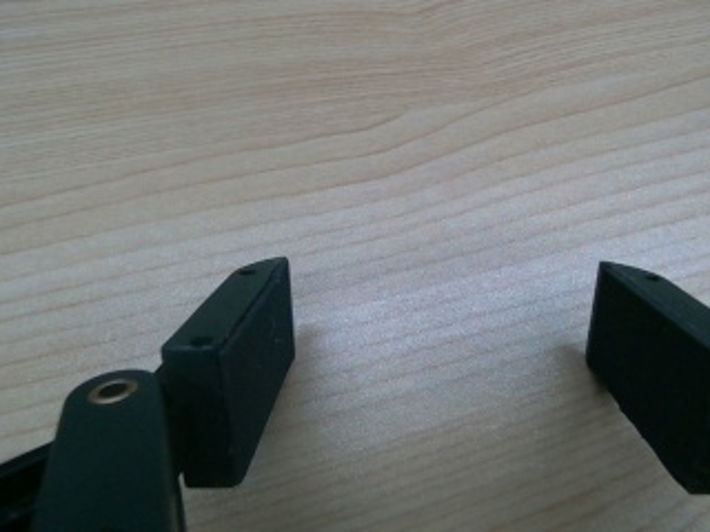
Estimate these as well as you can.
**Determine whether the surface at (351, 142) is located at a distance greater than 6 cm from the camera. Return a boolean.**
True

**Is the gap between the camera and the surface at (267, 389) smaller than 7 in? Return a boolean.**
True

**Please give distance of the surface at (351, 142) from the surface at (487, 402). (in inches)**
Approx. 3.2 in.

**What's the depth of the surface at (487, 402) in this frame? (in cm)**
Approx. 10.2 cm.

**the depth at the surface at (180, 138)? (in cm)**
Approx. 14.5 cm.

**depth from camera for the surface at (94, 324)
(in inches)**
Approx. 4.6 in.

